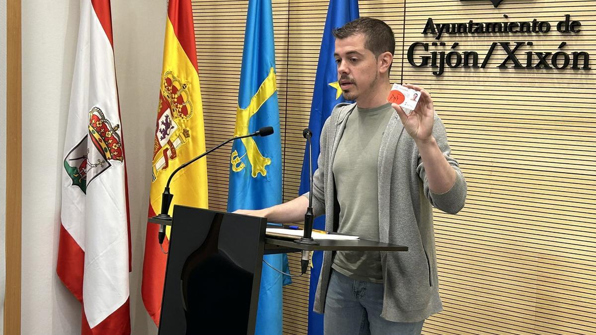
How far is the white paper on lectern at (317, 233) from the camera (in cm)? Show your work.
Opposite edges: (265, 232), (357, 236)
True size across the line of sight ~ 27.1 cm
Size in the image = sqrt((357 - 265)**2 + (236 - 232)**2) = 92 px
Focal length ~ 600 px
Depth = focal length * true size / size in the image = 600 * 27.1 / 92 = 176.7 cm
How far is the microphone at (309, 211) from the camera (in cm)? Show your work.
Opposite edges: (302, 132), (308, 264)
True size across the line of sight ~ 34.5 cm
Size in the image = sqrt((308 - 302)**2 + (264 - 132)**2) = 132 px
Depth = focal length * true size / size in the image = 600 * 34.5 / 132 = 156.8 cm
